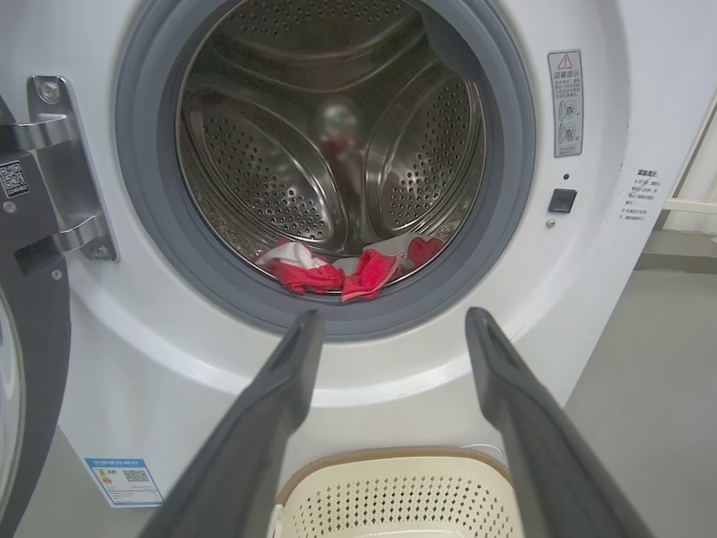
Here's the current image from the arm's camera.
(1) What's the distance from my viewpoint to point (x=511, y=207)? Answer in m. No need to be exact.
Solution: 0.31 m
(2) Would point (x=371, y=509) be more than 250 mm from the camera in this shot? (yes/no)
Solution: yes
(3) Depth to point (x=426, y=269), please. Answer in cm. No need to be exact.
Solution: 39 cm
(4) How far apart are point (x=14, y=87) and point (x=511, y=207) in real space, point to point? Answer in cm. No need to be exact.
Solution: 38 cm
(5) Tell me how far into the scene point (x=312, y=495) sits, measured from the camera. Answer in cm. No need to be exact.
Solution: 43 cm
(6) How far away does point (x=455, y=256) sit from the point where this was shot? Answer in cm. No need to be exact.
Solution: 36 cm
